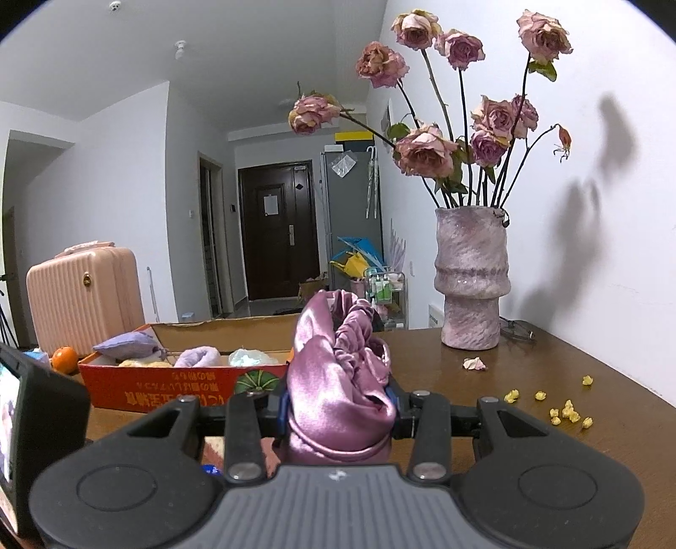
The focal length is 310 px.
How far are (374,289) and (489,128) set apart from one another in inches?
66.67

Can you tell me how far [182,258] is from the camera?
2.877 m

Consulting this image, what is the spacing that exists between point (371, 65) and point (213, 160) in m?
3.993

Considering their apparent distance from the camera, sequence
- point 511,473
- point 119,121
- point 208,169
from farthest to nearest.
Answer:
point 208,169
point 119,121
point 511,473

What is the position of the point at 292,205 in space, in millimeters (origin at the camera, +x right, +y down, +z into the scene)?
(-731, -1544, 4692)

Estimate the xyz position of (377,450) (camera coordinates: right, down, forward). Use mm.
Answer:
(13, 49, 97)

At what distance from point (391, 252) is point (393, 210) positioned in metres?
0.369

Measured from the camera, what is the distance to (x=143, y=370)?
0.334 metres

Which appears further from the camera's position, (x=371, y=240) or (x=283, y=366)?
(x=371, y=240)

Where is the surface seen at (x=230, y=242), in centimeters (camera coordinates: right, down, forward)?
(-156.9, -89.4, 428.2)

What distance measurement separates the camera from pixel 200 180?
339.2 centimetres

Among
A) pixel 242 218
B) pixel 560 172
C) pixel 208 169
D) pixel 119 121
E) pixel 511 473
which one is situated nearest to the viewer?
pixel 511 473

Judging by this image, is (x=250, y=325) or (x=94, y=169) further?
(x=94, y=169)

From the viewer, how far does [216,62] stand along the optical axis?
212.2cm

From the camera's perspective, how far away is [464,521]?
0.134 ft

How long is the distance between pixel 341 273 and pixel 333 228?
17.77 inches

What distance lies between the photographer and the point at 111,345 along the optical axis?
0.376 meters

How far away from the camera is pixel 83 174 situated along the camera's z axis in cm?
233.2

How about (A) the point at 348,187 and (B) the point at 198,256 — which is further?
(B) the point at 198,256

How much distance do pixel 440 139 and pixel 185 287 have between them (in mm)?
3132

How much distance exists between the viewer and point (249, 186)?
460.2cm

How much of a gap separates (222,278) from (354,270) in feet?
7.215

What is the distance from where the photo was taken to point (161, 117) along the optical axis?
228.4 centimetres
